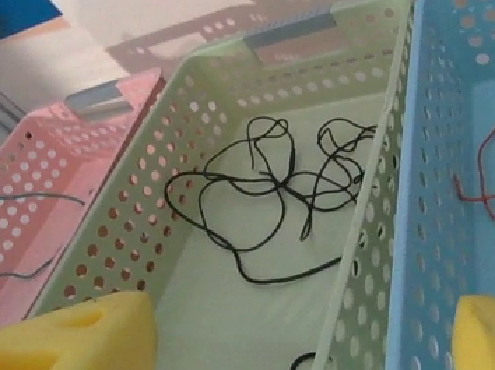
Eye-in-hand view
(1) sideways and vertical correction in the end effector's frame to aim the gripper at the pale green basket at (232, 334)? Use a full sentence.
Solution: The sideways and vertical offset from the gripper's axis to the pale green basket at (232, 334) is 4.3 cm to the left and 19.8 cm down.
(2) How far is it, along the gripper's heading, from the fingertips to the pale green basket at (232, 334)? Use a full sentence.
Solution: The approach depth from the fingertips to the pale green basket at (232, 334) is about 17.7 cm.
